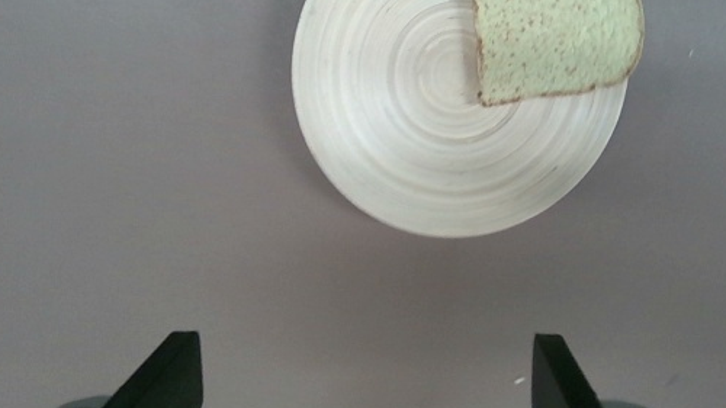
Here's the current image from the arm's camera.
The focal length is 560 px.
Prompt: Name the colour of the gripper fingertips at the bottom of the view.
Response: The gripper fingertips are black.

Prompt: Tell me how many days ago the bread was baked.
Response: The photo can't show when the bread was baked, so I can't tell.

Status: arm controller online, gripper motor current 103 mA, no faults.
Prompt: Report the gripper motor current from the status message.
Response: 103 mA

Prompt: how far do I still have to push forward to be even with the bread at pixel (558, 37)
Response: About 34.2 cm

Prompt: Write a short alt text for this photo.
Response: A slice of bread on a round ridged plate, seen from above on a plain grey surface with two dark gripper tips at the bottom edge.

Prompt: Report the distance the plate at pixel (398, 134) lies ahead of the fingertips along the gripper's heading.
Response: About 37.2 cm

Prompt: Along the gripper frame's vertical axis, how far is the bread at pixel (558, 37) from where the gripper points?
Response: 13.6 cm up

